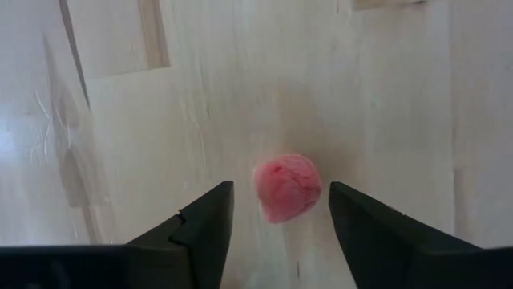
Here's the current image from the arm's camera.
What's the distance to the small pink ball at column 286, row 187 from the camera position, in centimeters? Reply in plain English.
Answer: Relative to the camera, the small pink ball at column 286, row 187 sits at a depth of 10.1 centimeters.
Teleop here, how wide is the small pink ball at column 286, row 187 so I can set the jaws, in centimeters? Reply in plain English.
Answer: To fit around the small pink ball at column 286, row 187, the fingers should spread 2.6 centimeters.
